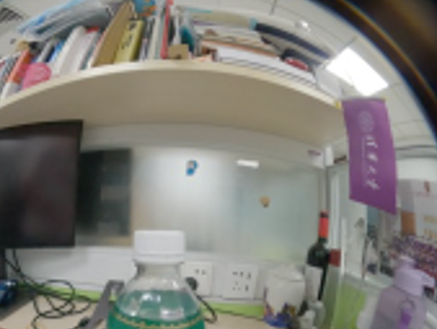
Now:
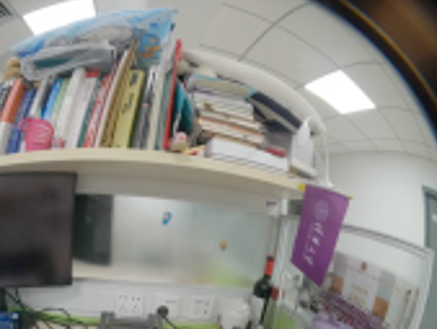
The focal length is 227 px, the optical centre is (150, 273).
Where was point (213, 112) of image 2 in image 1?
[216, 36]
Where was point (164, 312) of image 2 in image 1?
[191, 284]
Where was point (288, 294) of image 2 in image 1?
[351, 254]
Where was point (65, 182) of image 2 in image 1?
[70, 129]
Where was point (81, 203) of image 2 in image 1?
[91, 160]
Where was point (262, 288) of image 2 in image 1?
[318, 255]
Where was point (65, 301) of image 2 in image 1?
[71, 272]
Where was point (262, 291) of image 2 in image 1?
[318, 259]
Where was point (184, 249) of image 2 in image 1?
[217, 206]
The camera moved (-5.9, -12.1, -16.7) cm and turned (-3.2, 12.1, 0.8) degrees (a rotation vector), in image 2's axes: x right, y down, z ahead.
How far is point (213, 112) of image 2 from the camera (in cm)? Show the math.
In image 1: (216, 36)
Lens distortion: too large to triangulate
Depth by eye: about 37.2 cm
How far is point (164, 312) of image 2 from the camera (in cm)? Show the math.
In image 1: (191, 284)
Lens distortion: small
Without the rotation = (191, 284) rotated by (3.2, -12.1, -0.8) degrees = (143, 271)
Parallax in y = 271 - 312 = -41 px
Pixels from centre = 271 - 273 = -2 px
Depth = (focal length * move down - pixels from centre * move ahead) / parallax = (227 * (-12.1) - (-2) * (-16.7)) / (-41) = (-2746.7 - 33.4) / (-41) = -2780.1 / (-41) = 67.8 cm
